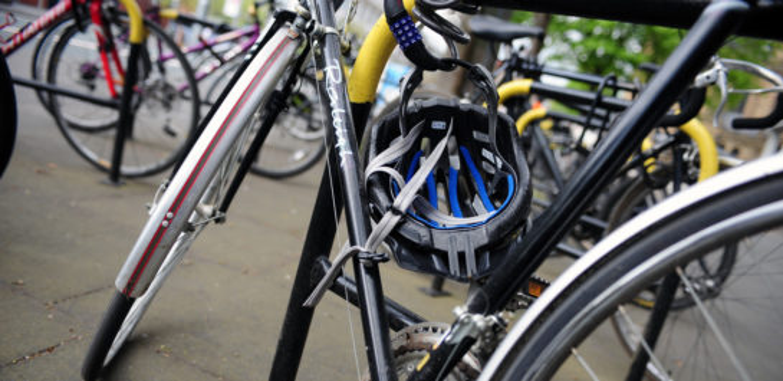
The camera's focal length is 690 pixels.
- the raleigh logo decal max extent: 0.135 meters
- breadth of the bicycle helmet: 0.203 meters
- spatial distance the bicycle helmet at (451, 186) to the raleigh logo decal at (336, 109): 0.187 meters
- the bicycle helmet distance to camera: 0.930 meters
